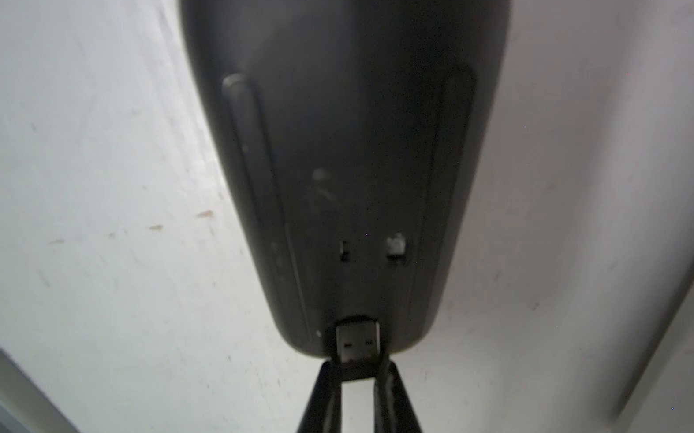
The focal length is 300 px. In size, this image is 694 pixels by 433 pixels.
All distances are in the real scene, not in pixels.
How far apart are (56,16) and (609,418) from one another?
272 millimetres

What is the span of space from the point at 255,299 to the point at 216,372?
0.04 m

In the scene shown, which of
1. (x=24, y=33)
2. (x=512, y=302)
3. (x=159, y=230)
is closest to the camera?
(x=24, y=33)

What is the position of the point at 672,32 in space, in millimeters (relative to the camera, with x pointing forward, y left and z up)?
(70, -80, 42)

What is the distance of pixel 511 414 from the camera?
0.16 m

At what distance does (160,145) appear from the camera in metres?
0.08

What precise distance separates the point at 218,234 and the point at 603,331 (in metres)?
0.16

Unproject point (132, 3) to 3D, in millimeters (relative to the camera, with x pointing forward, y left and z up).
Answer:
(63, 46, 42)

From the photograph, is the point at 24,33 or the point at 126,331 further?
the point at 126,331

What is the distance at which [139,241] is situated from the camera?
9.2 cm

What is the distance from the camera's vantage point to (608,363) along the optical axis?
138mm

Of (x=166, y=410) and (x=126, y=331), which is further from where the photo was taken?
(x=166, y=410)

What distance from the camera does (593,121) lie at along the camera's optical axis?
0.08 m

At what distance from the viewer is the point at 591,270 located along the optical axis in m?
0.11

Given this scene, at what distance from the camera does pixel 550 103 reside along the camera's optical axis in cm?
7.7

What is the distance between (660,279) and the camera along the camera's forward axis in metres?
0.11

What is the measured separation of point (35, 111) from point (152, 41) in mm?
35

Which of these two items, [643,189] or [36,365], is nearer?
[643,189]

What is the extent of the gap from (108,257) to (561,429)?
0.757 ft

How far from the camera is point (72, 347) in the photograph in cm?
11.2

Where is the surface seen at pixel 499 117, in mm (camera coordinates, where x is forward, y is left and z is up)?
(79, -41, 25)

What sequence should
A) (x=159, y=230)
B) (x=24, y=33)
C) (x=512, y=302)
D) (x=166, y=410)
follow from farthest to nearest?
1. (x=166, y=410)
2. (x=512, y=302)
3. (x=159, y=230)
4. (x=24, y=33)

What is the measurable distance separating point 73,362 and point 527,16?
0.595ft
